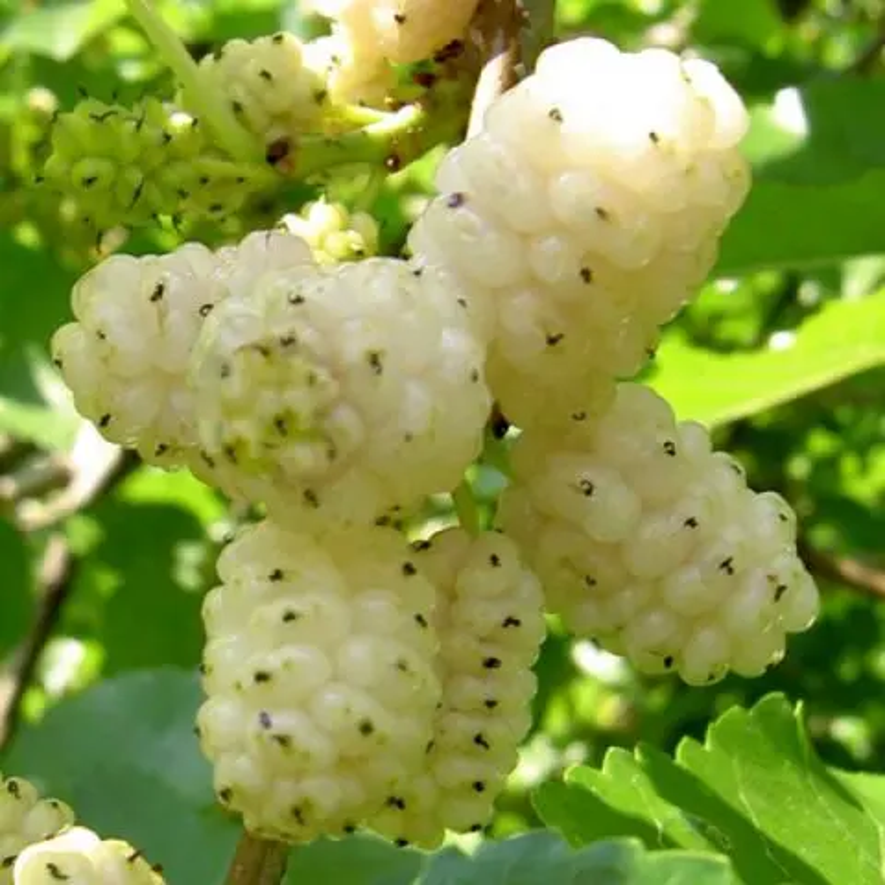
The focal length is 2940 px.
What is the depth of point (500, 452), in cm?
18.8
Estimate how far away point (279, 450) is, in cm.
16.9
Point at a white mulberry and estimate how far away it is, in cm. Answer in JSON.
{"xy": [587, 212], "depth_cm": 17.4}
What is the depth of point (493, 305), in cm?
17.6
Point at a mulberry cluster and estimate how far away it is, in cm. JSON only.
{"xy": [413, 413], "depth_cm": 16.9}
